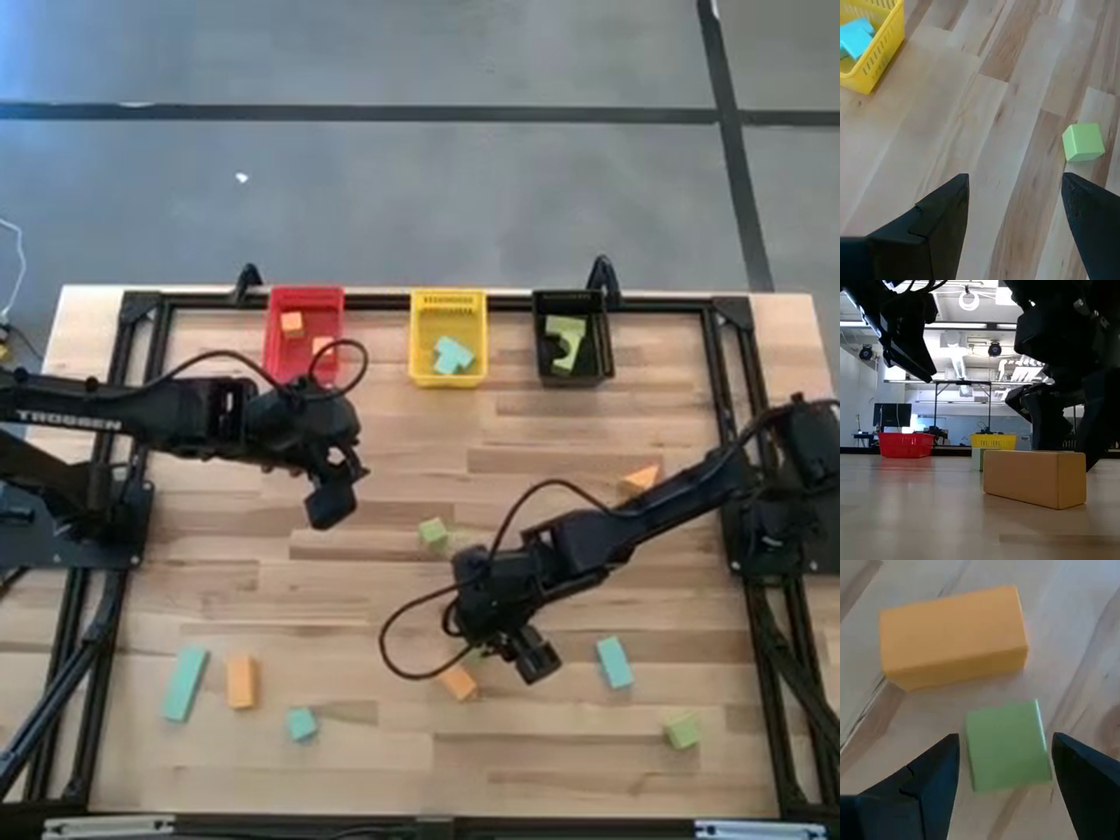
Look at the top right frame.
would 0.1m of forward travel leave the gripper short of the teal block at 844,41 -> yes
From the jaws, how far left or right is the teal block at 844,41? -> It comes to 17.9cm to the left.
